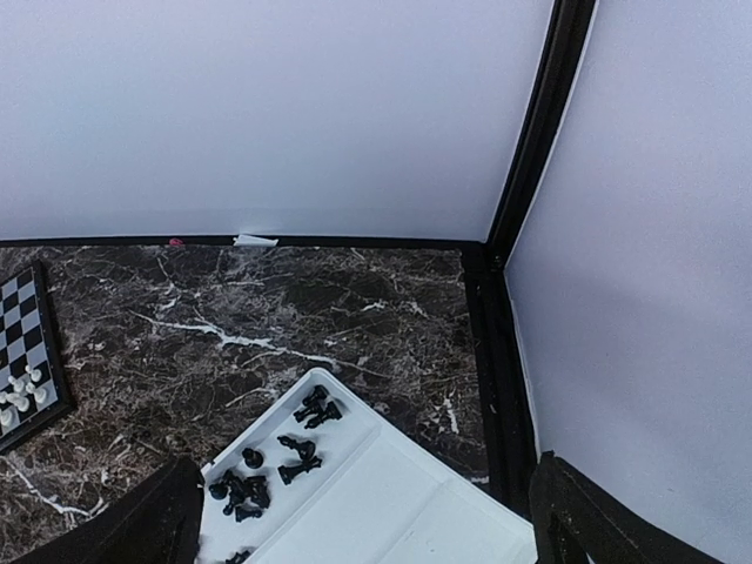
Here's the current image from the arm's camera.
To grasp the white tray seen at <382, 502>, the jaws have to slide right.
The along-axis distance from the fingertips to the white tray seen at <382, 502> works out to 5.7 in.
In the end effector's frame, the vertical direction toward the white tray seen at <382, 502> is down.
